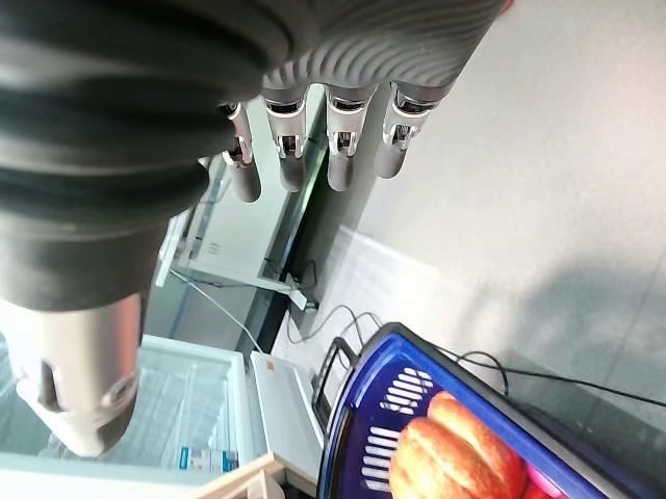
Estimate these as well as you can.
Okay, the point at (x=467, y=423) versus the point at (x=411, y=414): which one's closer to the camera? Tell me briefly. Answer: That would be the point at (x=467, y=423).
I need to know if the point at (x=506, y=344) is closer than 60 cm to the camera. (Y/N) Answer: N
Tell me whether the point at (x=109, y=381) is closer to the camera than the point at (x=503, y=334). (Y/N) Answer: Y
